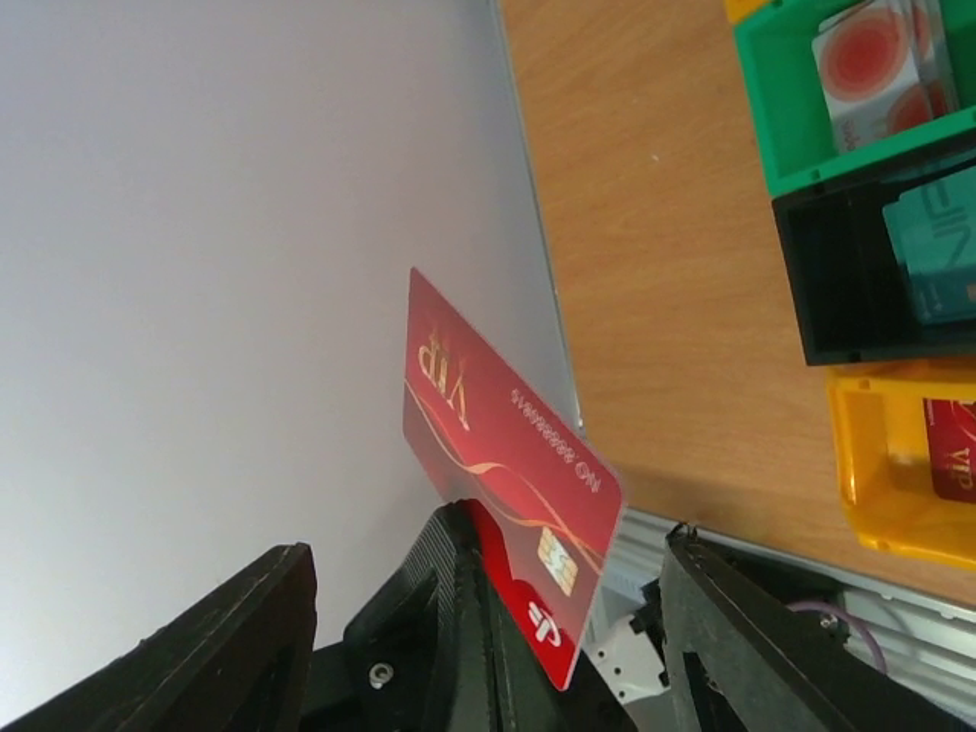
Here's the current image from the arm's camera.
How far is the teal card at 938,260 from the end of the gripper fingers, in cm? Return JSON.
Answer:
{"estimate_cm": 42.8}
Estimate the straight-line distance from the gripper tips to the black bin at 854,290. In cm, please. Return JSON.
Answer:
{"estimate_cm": 44.0}
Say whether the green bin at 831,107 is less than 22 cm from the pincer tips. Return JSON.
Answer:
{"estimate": false}
